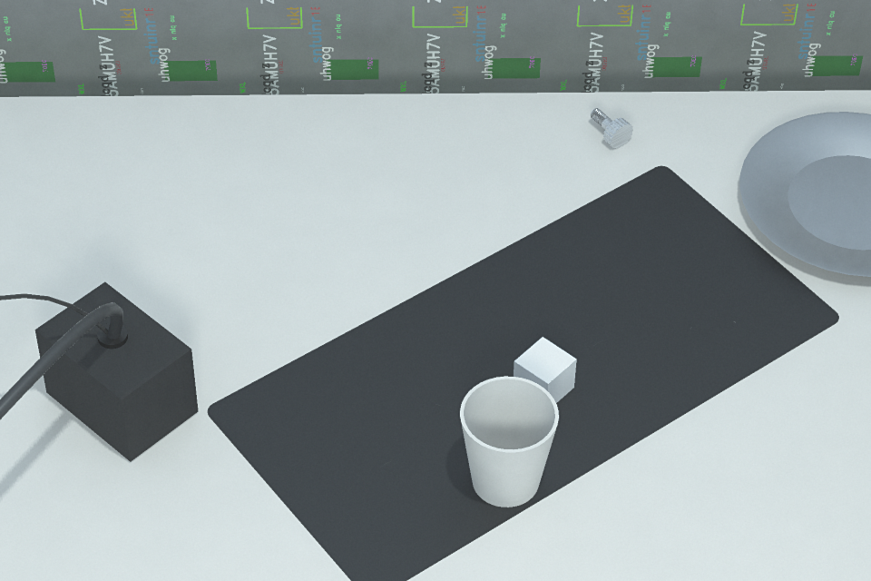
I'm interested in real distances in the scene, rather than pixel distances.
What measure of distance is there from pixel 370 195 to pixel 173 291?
221mm

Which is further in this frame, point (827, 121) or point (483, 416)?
point (827, 121)

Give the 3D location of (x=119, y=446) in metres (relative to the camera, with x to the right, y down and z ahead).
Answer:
(-0.272, 0.134, 1.888)

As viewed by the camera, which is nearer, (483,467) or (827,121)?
(483,467)

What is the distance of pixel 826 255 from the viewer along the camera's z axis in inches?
80.80

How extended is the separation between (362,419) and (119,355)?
0.22 meters

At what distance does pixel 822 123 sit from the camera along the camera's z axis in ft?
7.12

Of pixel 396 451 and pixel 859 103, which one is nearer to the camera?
pixel 396 451

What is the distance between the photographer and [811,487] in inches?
74.12

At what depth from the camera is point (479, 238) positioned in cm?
208.1

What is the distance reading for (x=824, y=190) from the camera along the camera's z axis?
2.12m

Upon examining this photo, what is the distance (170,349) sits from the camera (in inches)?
73.42

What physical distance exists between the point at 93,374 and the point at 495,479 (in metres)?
0.35

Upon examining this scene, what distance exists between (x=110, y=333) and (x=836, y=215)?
71.1 cm

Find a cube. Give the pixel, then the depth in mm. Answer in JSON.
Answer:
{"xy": [547, 368], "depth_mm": 1918}

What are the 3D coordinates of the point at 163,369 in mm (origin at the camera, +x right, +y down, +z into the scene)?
(-230, 67, 1853)

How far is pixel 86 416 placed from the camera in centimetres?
190.5

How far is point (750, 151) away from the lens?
2139mm
